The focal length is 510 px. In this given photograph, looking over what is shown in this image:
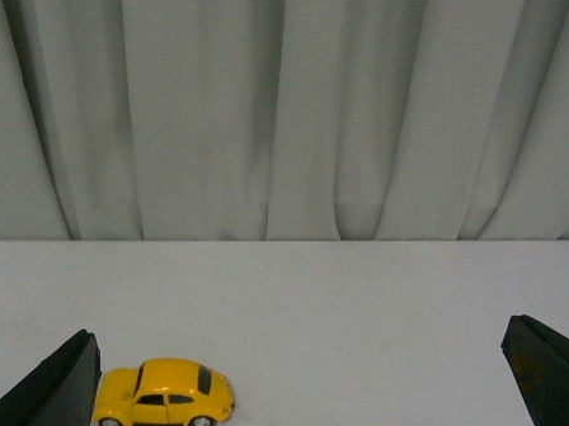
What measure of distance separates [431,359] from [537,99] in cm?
27.2

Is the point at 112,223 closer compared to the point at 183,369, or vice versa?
the point at 183,369

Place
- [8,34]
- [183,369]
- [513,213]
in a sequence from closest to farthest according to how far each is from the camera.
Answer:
1. [183,369]
2. [8,34]
3. [513,213]

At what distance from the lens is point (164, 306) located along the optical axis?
49.4cm

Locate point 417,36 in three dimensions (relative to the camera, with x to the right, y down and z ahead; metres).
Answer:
(0.121, -0.163, 0.477)

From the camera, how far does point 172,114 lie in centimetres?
48.5

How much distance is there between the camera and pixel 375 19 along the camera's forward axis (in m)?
0.463

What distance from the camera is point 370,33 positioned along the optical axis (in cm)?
46.9

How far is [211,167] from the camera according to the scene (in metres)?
0.531

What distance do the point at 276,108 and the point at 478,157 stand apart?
20.9 cm

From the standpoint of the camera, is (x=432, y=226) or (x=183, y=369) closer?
(x=183, y=369)

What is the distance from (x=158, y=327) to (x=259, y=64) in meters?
0.266

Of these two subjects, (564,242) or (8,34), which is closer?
(8,34)

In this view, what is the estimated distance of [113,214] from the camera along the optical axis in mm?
566

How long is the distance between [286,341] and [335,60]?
0.259 metres

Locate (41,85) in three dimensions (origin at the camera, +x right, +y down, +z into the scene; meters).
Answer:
(-0.236, -0.124, 0.471)

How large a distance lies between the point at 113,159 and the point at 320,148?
0.217 meters

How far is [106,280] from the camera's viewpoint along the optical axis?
52.2 cm

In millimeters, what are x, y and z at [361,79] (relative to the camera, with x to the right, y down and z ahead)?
(72, -128, 491)

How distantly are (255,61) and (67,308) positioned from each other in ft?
0.991

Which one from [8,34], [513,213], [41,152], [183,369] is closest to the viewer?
[183,369]

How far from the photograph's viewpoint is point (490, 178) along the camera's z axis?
560 mm

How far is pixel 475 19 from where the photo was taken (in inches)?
17.48
